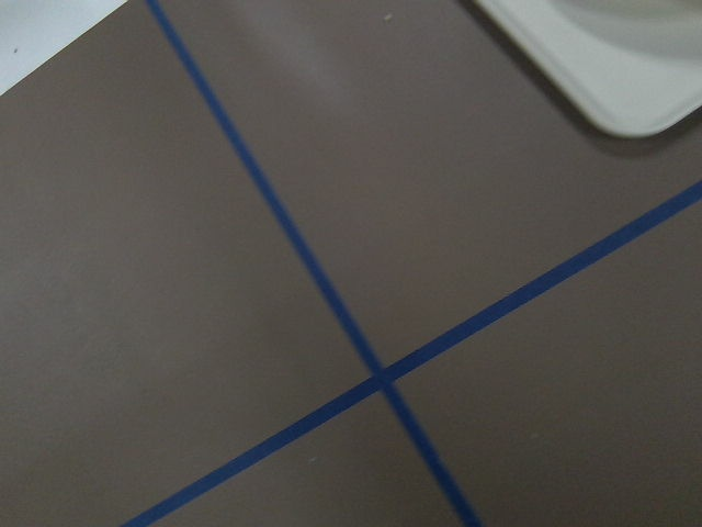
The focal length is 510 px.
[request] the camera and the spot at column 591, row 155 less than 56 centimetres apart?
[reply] yes
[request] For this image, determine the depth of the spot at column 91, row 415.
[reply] roughly 41.7 centimetres
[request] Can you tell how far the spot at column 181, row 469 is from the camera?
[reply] roughly 40.1 centimetres
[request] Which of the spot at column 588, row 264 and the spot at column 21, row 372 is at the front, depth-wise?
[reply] the spot at column 588, row 264
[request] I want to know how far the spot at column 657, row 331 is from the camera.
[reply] roughly 33.6 centimetres
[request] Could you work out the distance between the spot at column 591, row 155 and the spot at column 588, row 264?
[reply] roughly 7.4 centimetres
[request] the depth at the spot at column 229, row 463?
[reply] roughly 39.3 centimetres
